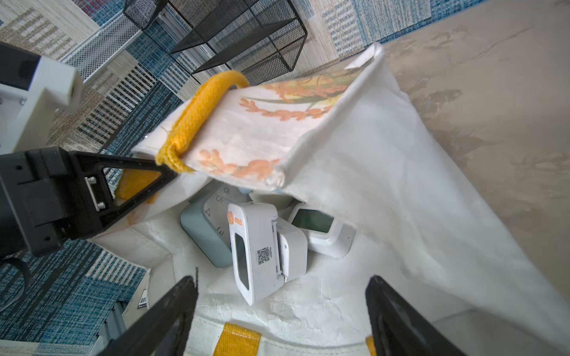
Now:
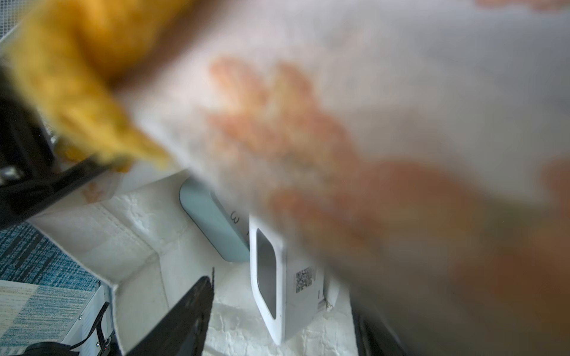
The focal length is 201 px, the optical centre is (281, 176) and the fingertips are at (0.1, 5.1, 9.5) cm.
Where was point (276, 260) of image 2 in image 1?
[245, 245]
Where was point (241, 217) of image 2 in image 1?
[225, 231]
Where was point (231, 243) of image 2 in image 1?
[218, 249]
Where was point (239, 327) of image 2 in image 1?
[226, 302]
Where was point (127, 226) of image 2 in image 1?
[150, 239]
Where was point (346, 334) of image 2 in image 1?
[299, 295]
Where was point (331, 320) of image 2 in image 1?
[290, 290]
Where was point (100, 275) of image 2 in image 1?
[139, 264]
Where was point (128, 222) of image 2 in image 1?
[150, 237]
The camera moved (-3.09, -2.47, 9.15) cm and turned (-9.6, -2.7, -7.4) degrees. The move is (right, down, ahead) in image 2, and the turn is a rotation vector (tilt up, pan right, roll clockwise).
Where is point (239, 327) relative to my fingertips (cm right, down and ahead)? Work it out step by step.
Match in image 1: (226, 302)
Lens distortion: small
Corrected for the turn = (226, 302) rotated by (9.6, 2.7, 7.4) degrees = (228, 252)
Parallax in y = 252 - 327 = -75 px
Pixels from centre = 252 - 176 = 76 px
Depth = (focal length × move down - pixels from centre × move ahead) / parallax = (201 × (-2.47) - 76 × 9.15) / (-75) = (-496.47 - 695.4) / (-75) = -1191.87 / (-75) = 15.9 cm
Right of the camera ≈ -3.4 cm
Down from the camera ≈ 11.2 cm
Offset = (right, down, depth) - fingertips = (-3.4, 11.2, 15.9) - (0.1, 5.1, 9.5) = (-3.5, 6.1, 6.4) cm
Between the fingers? no
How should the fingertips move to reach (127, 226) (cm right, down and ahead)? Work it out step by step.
Match in image 1: (150, 239)
Lens distortion: small, but non-square pixels can throw off triangulation
Estimated depth ≈ 14.0 cm
Right of the camera ≈ -10.8 cm
Down from the camera ≈ 3.3 cm
Offset = (right, down, depth) - fingertips = (-10.8, 3.3, 14.0) - (0.1, 5.1, 9.5) = (-10.9, -1.8, 4.5) cm
Between the fingers? no
